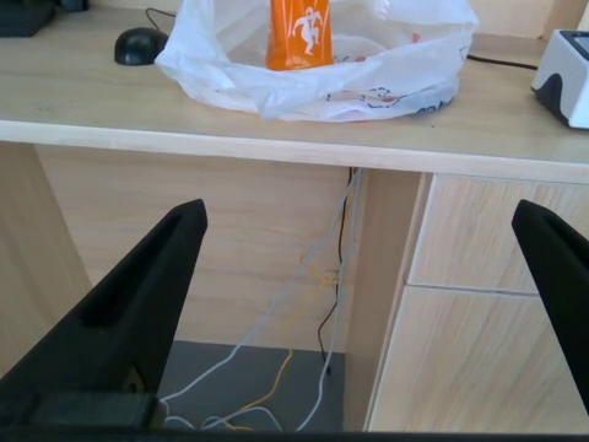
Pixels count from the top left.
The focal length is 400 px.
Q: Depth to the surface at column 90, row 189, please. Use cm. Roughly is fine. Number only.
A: 96
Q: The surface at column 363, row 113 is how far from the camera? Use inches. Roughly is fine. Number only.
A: 14
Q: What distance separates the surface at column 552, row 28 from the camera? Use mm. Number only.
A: 620
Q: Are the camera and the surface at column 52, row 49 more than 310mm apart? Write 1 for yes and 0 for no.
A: 1
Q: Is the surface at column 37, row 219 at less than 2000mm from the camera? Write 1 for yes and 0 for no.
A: 1
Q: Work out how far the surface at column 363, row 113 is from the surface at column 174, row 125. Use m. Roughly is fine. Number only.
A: 0.16
